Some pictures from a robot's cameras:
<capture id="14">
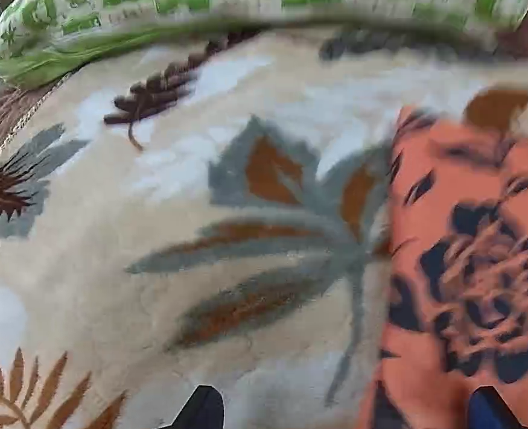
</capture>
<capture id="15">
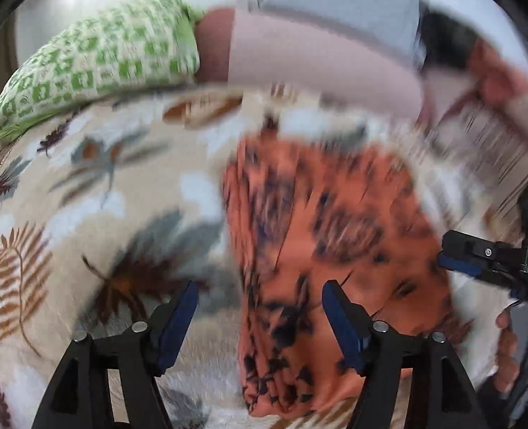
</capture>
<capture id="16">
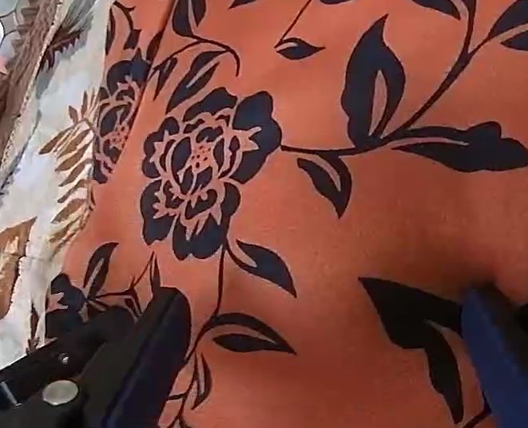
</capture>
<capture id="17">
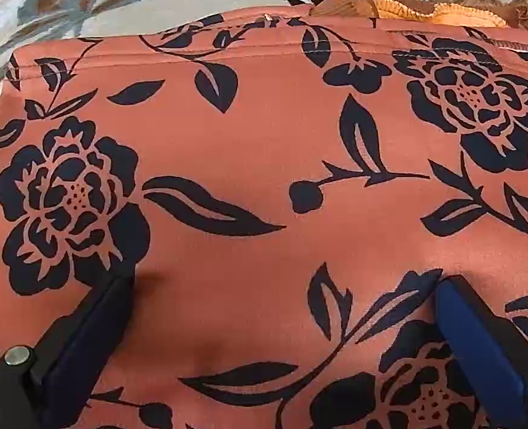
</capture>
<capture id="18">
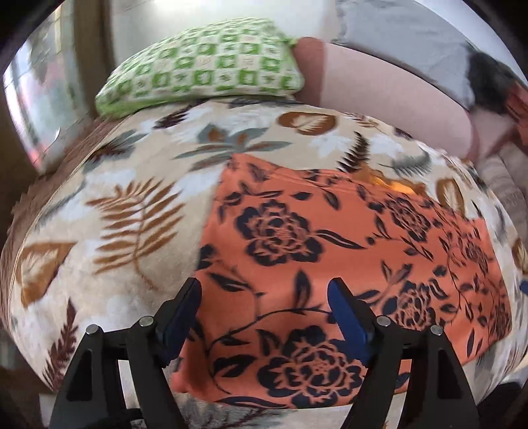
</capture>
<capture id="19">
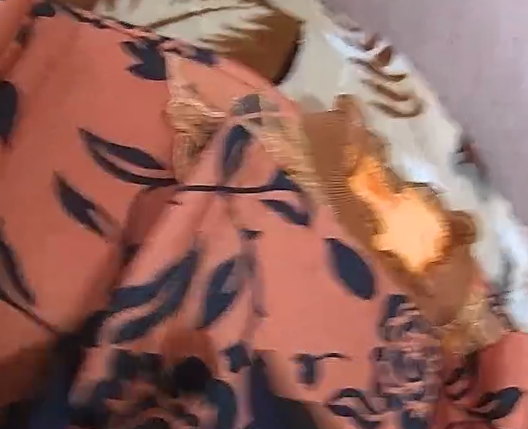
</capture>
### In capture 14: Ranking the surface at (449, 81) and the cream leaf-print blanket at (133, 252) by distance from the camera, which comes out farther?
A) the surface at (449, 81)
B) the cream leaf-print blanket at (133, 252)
A)

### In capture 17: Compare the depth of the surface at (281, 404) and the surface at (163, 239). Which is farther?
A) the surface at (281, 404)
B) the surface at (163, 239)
B)

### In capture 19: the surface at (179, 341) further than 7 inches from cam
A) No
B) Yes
A)

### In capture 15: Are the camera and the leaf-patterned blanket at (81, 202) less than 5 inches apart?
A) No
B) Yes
A)

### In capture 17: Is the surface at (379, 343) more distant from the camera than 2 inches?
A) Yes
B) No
A)

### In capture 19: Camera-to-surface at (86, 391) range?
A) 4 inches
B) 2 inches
A)

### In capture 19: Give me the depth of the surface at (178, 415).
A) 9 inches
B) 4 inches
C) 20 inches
B)

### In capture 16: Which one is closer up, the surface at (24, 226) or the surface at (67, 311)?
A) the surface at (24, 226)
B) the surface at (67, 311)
B)

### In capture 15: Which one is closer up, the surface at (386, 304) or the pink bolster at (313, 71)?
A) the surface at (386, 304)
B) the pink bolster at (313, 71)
A)

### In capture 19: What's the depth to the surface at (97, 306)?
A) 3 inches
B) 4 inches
B)

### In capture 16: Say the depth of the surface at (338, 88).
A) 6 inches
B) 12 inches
A)

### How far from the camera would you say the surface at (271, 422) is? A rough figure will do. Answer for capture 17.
4 inches

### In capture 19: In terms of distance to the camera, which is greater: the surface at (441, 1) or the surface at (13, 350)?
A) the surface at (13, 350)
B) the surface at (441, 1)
B)

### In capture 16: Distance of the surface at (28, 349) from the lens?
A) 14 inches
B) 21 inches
A)

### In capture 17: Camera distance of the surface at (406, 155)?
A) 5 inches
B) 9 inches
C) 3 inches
A)

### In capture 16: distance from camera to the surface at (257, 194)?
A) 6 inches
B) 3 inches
A)

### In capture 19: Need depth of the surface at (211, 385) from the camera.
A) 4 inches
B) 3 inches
A)

